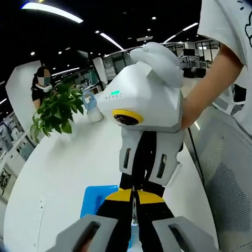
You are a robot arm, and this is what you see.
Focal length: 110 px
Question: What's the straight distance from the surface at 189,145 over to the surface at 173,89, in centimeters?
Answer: about 32.3 centimeters

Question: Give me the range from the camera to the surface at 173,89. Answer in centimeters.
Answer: about 8.7 centimeters

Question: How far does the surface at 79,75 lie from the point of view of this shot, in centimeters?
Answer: about 474.0 centimeters

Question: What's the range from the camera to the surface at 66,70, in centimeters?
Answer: about 421.1 centimeters

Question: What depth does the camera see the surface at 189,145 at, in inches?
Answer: about 13.2 inches

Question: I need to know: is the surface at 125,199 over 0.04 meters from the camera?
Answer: yes

